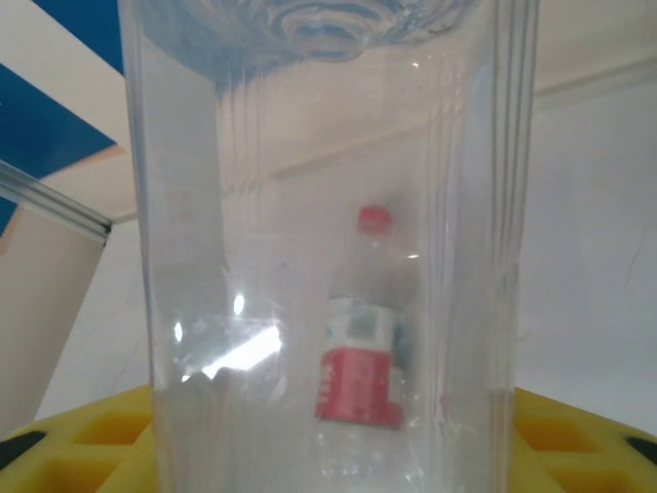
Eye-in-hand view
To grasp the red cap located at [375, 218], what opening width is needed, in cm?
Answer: About 4.0 centimeters.
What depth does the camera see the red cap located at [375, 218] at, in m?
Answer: About 0.488 meters.
